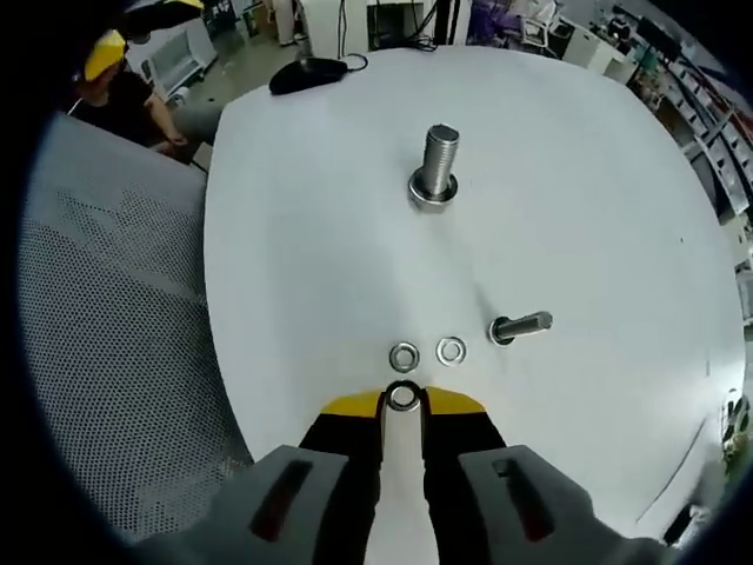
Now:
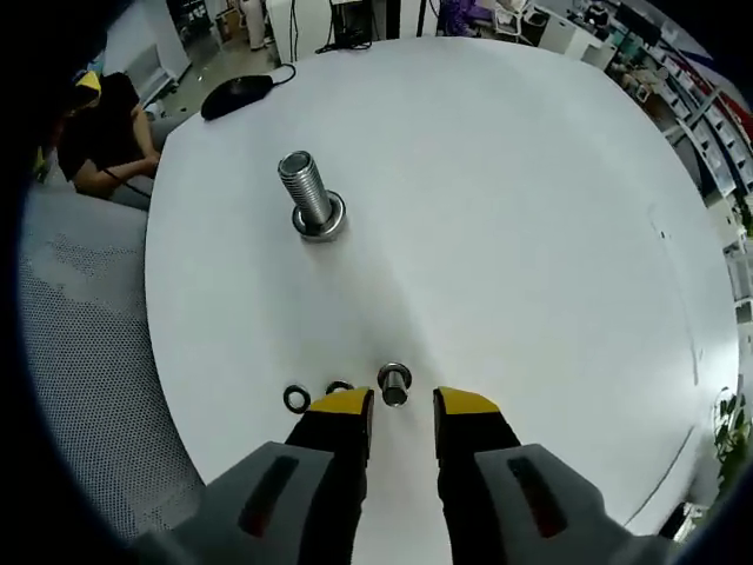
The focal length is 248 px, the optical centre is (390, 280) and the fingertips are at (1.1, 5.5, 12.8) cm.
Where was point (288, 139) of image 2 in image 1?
[364, 121]
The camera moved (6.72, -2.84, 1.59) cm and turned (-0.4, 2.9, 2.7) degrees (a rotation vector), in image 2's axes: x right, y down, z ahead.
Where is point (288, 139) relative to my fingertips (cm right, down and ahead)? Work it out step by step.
Match in image 1: (364, 121)
Lens distortion: too large to triangulate
Depth ≈ 19.9 cm
Right of the camera ≈ -9.9 cm
Down from the camera ≈ -13.7 cm
From the fingertips = (right, down, depth) - fingertips = (-9.9, -13.7, 19.9) - (1.1, 5.5, 12.8) = (-11.0, -19.2, 7.1) cm
Is that point where the fingertips would close? no
